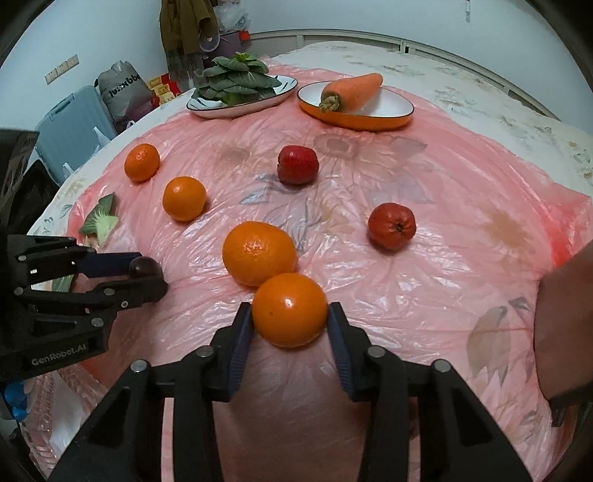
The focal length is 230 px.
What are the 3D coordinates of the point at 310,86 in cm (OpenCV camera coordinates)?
(3.2, -26.3, 30.2)

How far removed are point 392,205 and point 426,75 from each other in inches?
28.20

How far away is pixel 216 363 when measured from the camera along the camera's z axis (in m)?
0.07

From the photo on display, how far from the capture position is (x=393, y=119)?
224 mm

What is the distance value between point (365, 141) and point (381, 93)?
0.17 meters

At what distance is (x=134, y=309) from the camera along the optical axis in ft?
0.43

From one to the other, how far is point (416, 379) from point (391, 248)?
0.301 feet

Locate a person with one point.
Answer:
[567,326]

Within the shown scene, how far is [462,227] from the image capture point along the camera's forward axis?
5.78 inches

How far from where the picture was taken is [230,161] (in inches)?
8.19

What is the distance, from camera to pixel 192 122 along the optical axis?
290 mm

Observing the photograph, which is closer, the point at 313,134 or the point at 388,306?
the point at 388,306

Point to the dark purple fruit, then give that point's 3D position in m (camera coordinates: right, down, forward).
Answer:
(142, 267), at (-0.100, 0.013, 0.132)

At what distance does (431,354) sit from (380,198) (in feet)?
0.40

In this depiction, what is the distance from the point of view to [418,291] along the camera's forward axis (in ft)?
0.41

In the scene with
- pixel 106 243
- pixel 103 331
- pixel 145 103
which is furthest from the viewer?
pixel 145 103

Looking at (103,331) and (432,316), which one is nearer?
(103,331)

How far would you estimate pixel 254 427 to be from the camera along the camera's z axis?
89mm

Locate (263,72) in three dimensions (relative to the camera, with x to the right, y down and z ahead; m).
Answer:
(-0.041, -0.273, 0.275)
